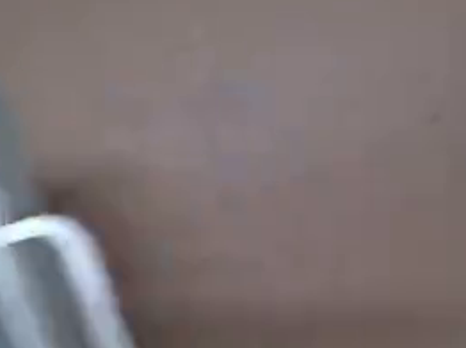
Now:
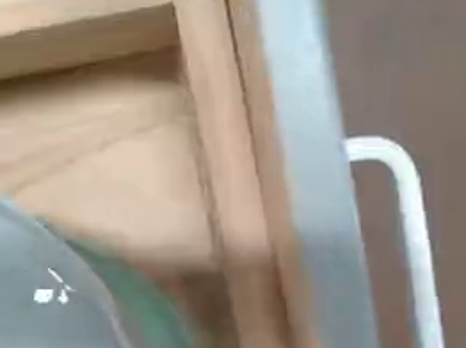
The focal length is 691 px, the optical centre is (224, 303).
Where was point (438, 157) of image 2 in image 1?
[312, 191]
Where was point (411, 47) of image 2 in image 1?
[270, 96]
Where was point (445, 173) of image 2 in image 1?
[322, 205]
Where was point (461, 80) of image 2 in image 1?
[323, 119]
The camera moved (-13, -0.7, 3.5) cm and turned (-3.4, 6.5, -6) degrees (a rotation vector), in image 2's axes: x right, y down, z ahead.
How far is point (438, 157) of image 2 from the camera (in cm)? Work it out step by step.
Match in image 1: (312, 191)
Lens distortion: small
Without the rotation = (312, 191) rotated by (3.4, -6.5, 6) degrees = (247, 155)
Shift in x = 247 - 438 = -191 px
Pixels from centre = 247 - 224 = 23 px
Depth = (focal length × move right - pixels from centre × move ahead) / shift = (691 × (-13) - 23 × 3.5) / (-191) = (-8983 - 80.5) / (-191) = -9063.5 / (-191) = 47.5 cm
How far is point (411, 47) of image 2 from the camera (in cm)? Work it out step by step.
Match in image 1: (270, 96)
Lens distortion: small
Without the rotation = (270, 96) rotated by (3.4, -6.5, 6) degrees = (216, 53)
Shift in x = 216 - 411 = -195 px
Pixels from centre = 216 - 224 = -8 px
Depth = (focal length × move right - pixels from centre × move ahead) / shift = (691 × (-13) - (-8) × 3.5) / (-195) = (-8983 - (-28)) / (-195) = -8955 / (-195) = 45.9 cm
